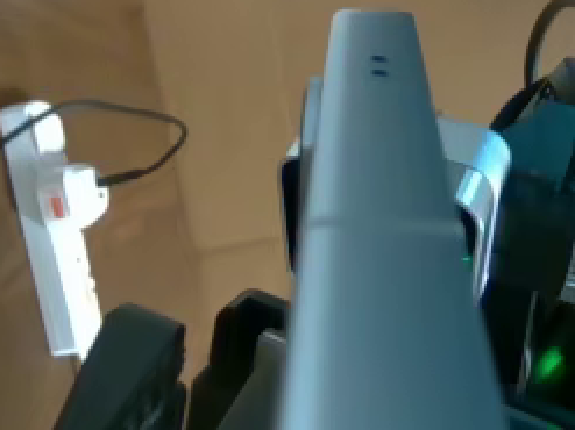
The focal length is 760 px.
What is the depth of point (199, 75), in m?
1.031
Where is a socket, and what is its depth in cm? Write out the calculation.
Pixel: (64, 238)
Endpoints: (22, 236), (99, 218)
Apparent span = sqrt((99 - 22)^2 + (236 - 218)^2) = 79 px
True span ≈ 6.2 cm
Depth = focal length * true span / apparent span = 760 * 6.2 / 79 = 59.6 cm
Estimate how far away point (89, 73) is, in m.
0.810
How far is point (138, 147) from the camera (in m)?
0.908
